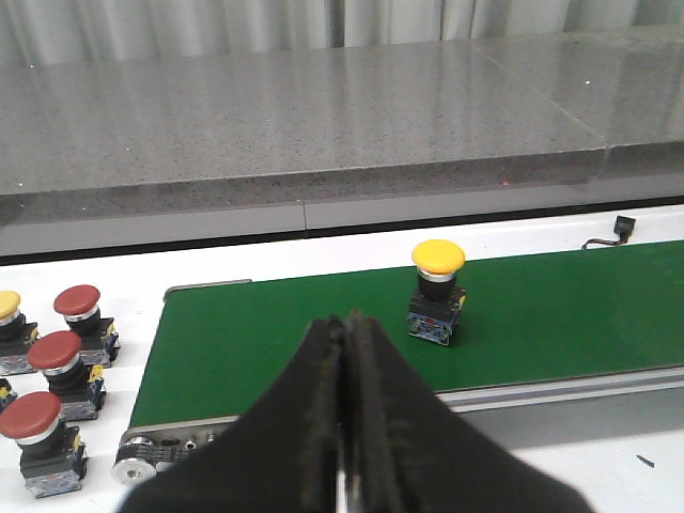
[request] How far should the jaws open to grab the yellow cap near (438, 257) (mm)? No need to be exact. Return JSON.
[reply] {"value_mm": 37}
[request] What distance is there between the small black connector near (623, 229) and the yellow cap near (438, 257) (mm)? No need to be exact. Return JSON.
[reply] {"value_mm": 378}
